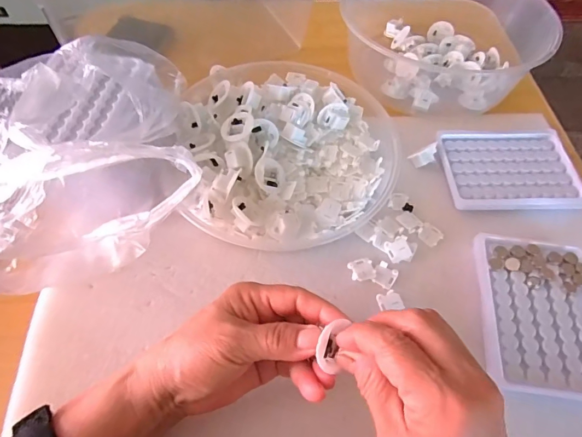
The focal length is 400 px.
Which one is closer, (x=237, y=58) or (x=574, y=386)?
(x=574, y=386)

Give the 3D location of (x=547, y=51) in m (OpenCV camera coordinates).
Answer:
(0.275, -0.178, 0.426)

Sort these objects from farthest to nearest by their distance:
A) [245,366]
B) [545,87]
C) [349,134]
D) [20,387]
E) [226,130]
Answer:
[545,87] → [349,134] → [226,130] → [20,387] → [245,366]

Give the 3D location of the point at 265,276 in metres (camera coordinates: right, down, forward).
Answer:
(-0.022, 0.051, 0.351)

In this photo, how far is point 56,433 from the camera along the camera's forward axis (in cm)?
23.7

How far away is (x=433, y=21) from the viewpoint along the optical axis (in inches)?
21.03

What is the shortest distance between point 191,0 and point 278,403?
1.762ft

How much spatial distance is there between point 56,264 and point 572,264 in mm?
433

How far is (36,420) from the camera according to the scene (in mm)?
240

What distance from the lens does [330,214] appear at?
0.360 metres

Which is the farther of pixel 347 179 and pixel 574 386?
pixel 347 179

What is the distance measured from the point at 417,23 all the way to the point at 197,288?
0.455 meters

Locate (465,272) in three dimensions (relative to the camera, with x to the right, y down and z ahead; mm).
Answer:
(155, 48, 352)

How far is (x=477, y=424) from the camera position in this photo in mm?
176

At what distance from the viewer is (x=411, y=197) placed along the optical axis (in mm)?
396

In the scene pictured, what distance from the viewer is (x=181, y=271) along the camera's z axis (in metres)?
0.350

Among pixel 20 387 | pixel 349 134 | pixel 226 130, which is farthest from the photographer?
pixel 349 134

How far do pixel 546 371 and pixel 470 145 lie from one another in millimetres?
229

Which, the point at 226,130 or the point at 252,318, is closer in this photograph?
the point at 252,318

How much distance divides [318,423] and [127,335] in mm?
163

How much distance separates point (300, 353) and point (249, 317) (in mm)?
42

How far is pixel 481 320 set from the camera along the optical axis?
12.73 inches

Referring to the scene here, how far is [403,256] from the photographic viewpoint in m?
0.360
